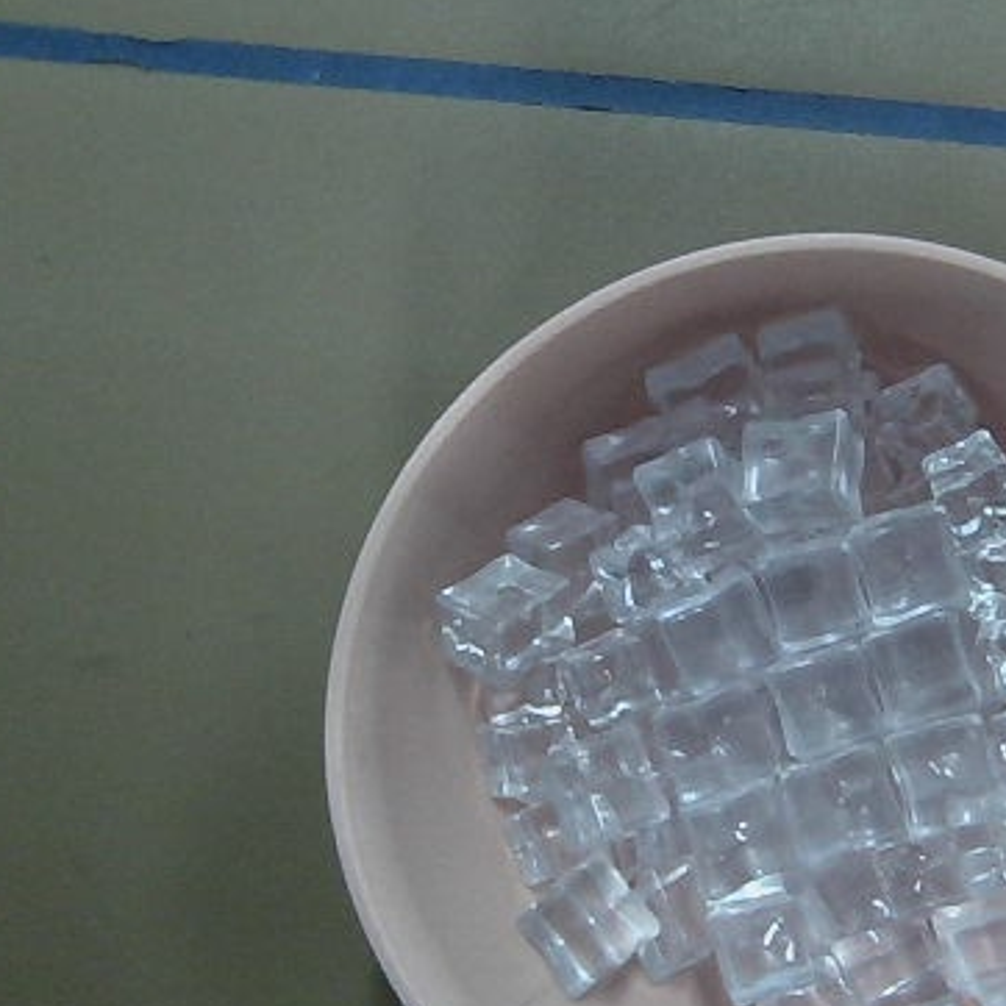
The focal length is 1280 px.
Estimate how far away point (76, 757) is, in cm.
35.9
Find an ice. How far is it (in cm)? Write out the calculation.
Pixel: (584, 924)
Edge pixels: (553, 883), (619, 966)
Span in pixels = √((619 - 553)² + (966 - 883)²) = 106 px
Physical span ≈ 2.5 cm
Depth = focal length × physical span / span in pixels = 1280 × 2.5 / 106 = 30.2 cm
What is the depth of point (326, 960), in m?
0.36
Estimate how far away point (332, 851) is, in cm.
35.7
